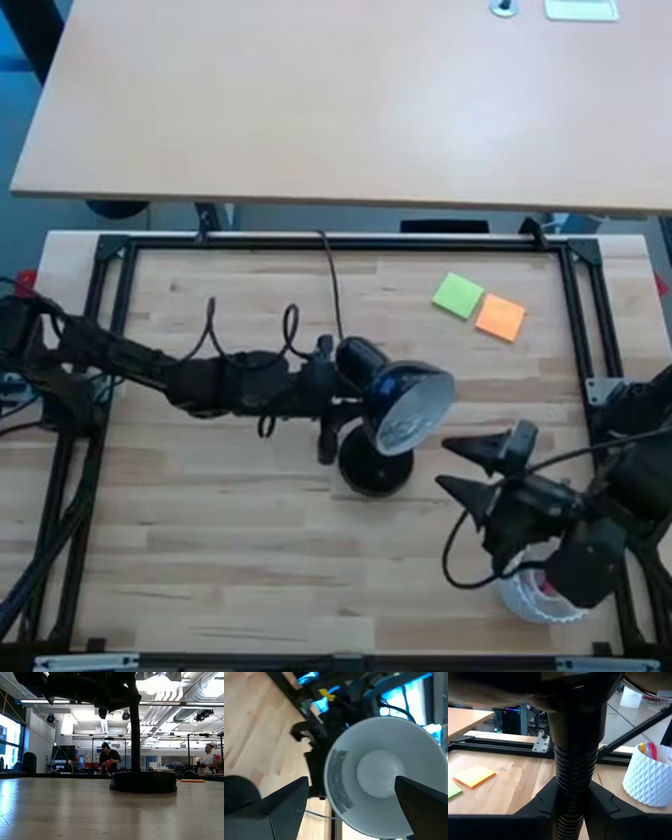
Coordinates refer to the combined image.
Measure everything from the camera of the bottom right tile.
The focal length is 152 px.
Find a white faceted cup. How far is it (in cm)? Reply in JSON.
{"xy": [655, 777], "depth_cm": 32.7}
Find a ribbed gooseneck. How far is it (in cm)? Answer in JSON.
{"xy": [574, 773], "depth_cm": 7.4}
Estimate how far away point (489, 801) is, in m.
0.340
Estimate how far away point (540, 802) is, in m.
0.066
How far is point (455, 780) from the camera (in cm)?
38.5
